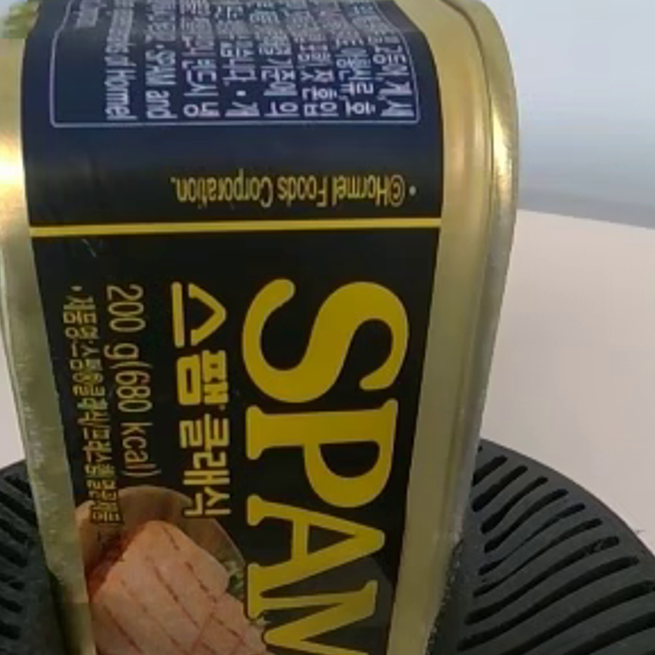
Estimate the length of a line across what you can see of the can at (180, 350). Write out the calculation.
Real span ≈ 4.6 cm
Endpoints: (7, 359), (494, 336)
Apparent span = sqrt((494 - 7)^2 + (359 - 336)^2) = 488 px
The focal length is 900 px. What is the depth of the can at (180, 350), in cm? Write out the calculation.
Depth = focal length * real span / apparent span = 900 * 4.6 / 488 = 8.5 cm
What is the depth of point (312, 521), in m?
0.095
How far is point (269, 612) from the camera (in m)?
0.103
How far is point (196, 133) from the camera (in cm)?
7.4
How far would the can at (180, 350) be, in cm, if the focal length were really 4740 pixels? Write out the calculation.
Depth = focal length * real span / apparent span = 4740 * 4.6 / 488 = 44.7 cm
